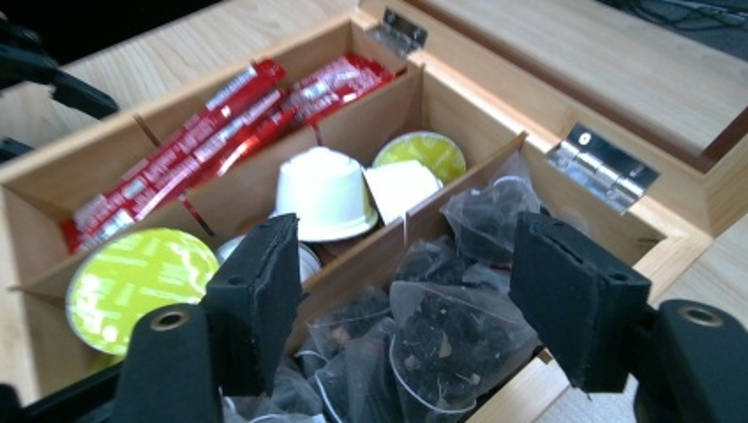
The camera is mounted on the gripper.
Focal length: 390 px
Q1. Would a coin placed midway between the cup and the metal hinge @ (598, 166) be on the right of the metal hinge in the photo?
A1. No.

Q2. To bring the metal hinge to the middle of the view, should the image content be dragged right or left?
A2. Left.

